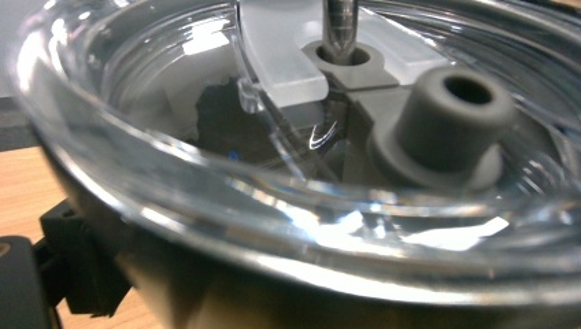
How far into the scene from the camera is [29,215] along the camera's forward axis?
30.9 cm

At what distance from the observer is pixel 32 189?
33.4cm

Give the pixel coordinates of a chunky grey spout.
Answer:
(452, 117)

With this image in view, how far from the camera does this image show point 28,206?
12.47 inches

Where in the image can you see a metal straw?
(340, 26)

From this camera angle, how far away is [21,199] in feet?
1.059
